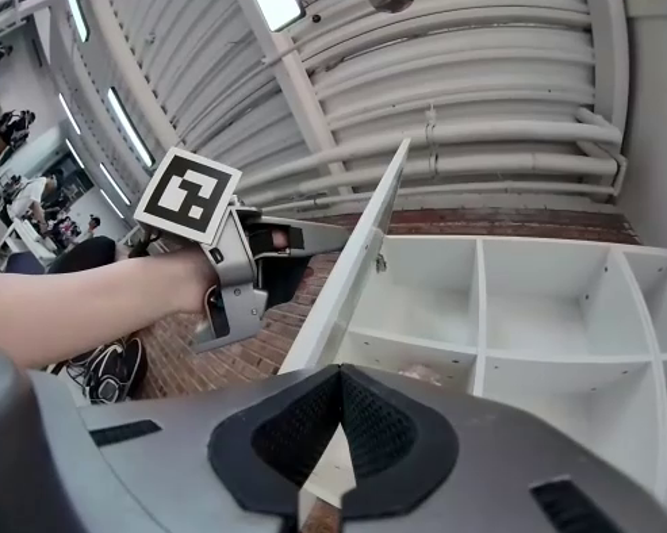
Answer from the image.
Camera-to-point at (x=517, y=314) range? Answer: 50.7cm
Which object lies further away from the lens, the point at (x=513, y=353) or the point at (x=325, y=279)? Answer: the point at (x=325, y=279)
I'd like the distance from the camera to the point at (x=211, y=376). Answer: 87.1cm
